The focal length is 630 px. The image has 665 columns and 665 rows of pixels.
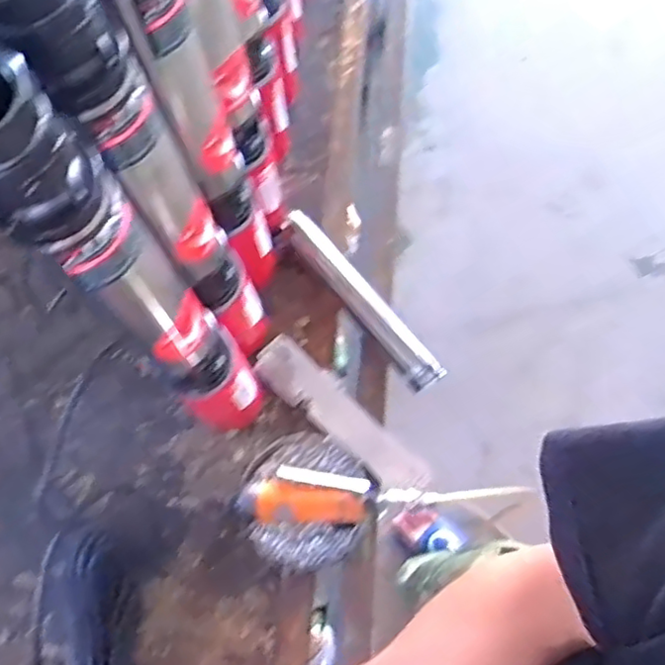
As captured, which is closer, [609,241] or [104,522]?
[104,522]

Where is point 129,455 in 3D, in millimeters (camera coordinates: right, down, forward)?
(-244, 148, 749)

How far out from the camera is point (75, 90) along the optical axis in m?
0.351

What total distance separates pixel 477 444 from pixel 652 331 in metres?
0.657

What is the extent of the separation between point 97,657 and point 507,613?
42.6cm

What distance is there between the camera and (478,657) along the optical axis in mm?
451

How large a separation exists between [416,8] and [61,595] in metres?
1.893

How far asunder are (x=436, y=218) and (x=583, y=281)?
18.69 inches

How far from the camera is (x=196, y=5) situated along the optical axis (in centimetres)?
48.6

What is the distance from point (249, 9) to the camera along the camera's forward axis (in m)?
0.635

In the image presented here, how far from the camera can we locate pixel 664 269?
5.714 feet

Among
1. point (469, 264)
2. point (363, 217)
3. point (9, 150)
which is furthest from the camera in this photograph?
point (469, 264)

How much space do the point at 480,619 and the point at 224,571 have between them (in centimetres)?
33.8

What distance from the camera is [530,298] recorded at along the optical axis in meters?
1.932

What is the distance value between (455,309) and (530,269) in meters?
0.259

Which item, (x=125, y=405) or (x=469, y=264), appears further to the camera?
(x=469, y=264)

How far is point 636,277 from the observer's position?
1772 mm

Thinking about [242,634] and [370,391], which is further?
[370,391]

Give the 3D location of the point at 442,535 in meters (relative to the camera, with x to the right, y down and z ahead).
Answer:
(0.253, 0.465, 1.432)

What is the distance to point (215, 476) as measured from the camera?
0.726m

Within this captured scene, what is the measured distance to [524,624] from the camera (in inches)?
17.36

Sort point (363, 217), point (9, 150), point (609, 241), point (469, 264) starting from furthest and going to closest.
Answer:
point (469, 264) → point (609, 241) → point (363, 217) → point (9, 150)

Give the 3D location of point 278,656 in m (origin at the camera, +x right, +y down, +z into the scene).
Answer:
(-0.057, 0.340, 0.657)
